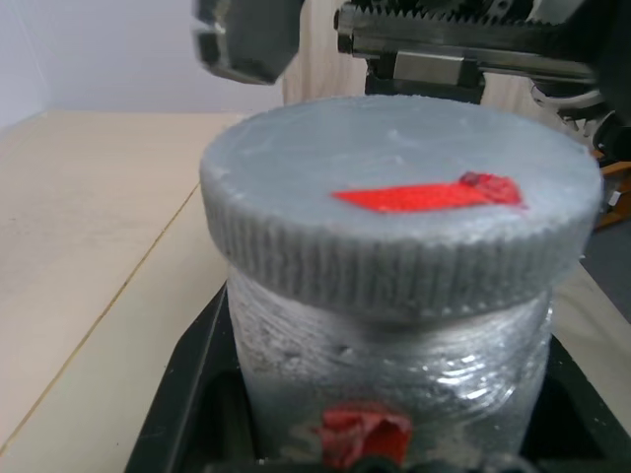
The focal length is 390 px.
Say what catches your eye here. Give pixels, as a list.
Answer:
- jar (393, 385)

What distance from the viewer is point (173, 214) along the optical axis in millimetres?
421

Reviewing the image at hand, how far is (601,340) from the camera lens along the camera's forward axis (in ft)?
0.92

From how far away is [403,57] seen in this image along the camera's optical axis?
3.43 inches

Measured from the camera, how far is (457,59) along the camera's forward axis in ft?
0.27

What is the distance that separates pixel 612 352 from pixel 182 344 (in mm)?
319

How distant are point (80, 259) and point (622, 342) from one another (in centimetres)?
45.1

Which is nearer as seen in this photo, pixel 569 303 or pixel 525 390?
pixel 525 390

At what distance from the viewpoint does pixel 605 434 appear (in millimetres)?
57

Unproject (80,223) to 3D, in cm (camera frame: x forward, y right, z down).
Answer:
(40.7, -24.9, -1.6)

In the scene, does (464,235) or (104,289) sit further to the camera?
(104,289)

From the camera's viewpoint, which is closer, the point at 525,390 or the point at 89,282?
the point at 525,390

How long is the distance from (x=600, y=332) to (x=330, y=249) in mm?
326

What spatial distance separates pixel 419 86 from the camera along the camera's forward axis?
0.09 m

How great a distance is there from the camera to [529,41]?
0.258 feet

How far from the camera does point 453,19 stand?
0.08m

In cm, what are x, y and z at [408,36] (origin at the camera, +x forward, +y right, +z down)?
(8.5, 2.0, -4.4)

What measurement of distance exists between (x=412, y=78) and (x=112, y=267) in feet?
1.10
